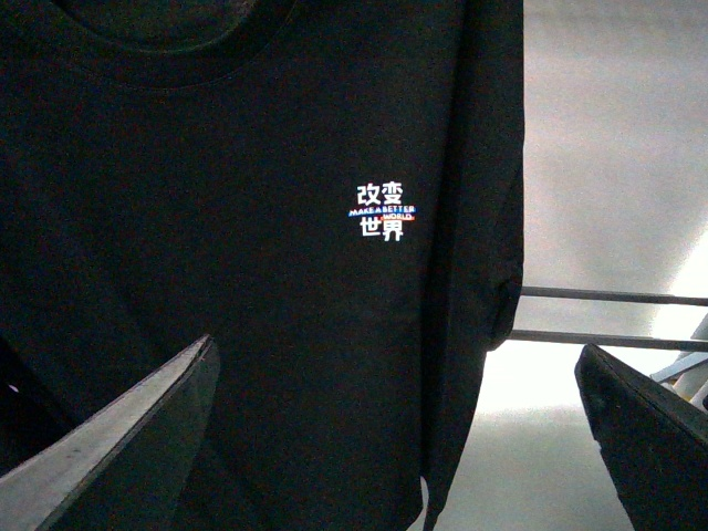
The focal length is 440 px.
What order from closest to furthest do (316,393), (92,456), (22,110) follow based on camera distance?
(92,456)
(22,110)
(316,393)

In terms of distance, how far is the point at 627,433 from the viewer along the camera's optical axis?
85 mm

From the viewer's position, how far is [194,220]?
299 millimetres

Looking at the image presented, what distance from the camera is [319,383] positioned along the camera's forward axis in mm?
395

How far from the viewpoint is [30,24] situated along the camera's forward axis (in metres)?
0.228

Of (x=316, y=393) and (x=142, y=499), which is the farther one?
(x=316, y=393)

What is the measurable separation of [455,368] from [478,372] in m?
0.020

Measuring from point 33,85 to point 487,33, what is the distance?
25.8cm

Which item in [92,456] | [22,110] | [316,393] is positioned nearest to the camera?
[92,456]

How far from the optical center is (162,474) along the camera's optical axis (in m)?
0.078

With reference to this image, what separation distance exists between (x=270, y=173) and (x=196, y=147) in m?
0.049

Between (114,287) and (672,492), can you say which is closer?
(672,492)

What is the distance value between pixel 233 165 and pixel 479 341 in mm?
229

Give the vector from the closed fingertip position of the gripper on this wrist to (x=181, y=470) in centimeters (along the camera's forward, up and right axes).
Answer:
(-1.6, -2.1, -4.4)

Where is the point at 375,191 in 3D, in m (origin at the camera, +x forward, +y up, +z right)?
(0.315, 0.057, 0.016)

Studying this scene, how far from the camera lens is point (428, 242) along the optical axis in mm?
337

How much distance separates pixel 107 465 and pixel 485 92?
0.272 meters

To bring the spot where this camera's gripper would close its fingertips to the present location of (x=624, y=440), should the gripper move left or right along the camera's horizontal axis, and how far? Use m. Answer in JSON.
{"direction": "right", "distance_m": 0.043}

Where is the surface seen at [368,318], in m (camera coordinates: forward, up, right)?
(0.368, -0.038, 0.013)

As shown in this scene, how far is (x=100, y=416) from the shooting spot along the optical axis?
7.3 centimetres

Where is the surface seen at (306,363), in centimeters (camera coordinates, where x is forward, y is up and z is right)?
(38.2, -7.9, -4.0)

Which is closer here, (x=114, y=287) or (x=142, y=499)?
(x=142, y=499)

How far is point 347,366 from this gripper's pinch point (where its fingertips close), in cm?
29.6

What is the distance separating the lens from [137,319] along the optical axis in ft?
1.112

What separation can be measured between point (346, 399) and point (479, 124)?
0.263 metres

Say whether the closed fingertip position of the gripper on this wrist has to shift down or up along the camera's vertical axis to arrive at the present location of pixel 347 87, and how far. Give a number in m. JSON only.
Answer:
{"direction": "up", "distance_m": 0.132}

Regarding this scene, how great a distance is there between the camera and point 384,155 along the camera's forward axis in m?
0.300
